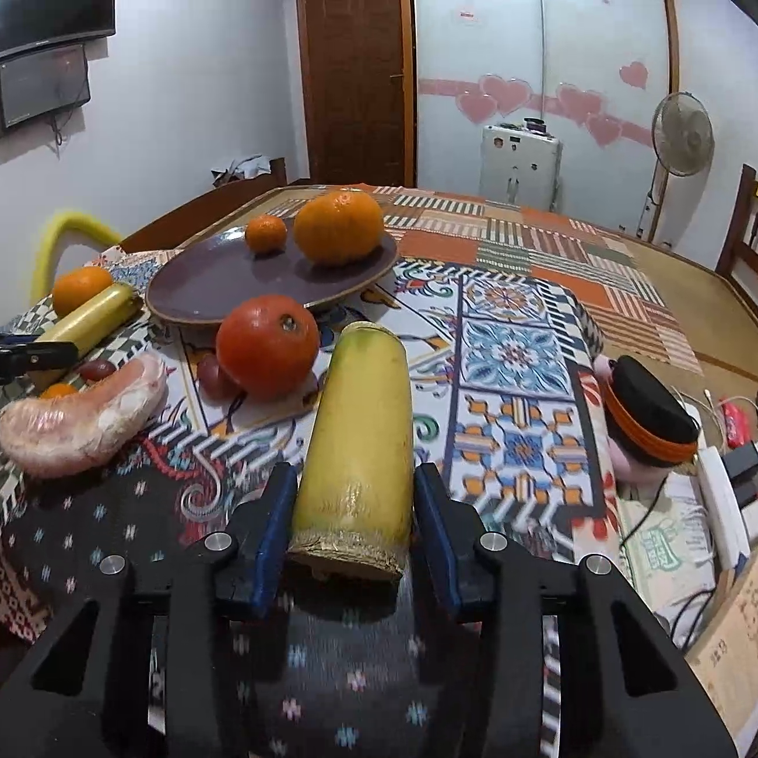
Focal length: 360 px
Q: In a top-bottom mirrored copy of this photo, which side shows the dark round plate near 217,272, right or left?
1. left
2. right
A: 1
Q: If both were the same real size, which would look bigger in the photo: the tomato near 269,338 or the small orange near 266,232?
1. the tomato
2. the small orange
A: 1
